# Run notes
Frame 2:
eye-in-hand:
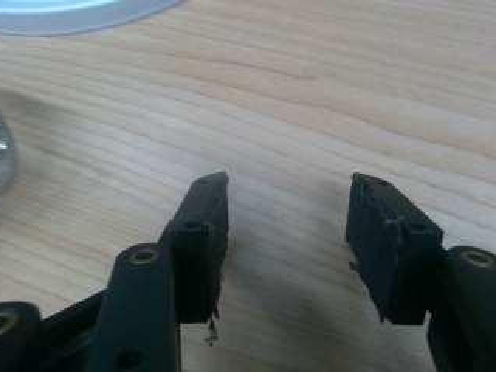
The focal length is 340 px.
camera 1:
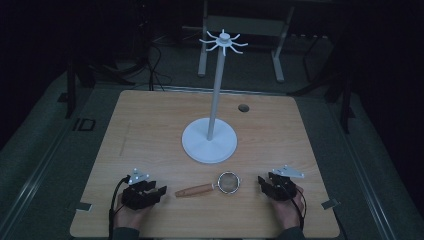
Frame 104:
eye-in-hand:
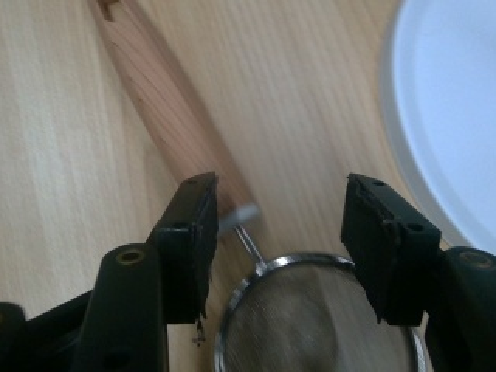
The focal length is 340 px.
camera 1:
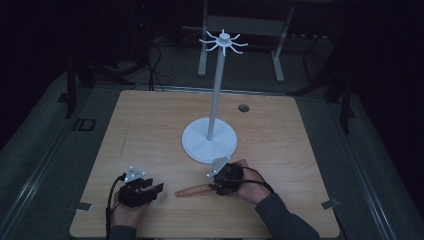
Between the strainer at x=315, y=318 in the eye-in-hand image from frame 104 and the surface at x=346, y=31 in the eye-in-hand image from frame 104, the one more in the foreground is the strainer at x=315, y=318 in the eye-in-hand image from frame 104.
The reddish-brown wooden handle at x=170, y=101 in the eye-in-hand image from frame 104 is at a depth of 136 mm.
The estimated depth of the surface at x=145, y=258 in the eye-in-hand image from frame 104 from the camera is 69 mm.
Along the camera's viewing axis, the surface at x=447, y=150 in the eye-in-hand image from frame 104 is 156 mm out.
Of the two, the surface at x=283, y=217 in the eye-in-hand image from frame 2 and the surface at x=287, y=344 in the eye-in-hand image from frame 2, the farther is the surface at x=283, y=217 in the eye-in-hand image from frame 2.
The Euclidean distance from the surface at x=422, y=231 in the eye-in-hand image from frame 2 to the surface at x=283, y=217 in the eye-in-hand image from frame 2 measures 56 mm.
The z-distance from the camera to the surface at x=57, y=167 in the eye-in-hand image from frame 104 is 133 mm.
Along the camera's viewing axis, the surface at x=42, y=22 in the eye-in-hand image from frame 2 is 167 mm out.
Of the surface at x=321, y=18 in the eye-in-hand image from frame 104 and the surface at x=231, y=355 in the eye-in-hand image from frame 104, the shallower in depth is the surface at x=231, y=355 in the eye-in-hand image from frame 104.
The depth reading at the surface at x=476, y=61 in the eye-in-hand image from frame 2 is 154 mm.
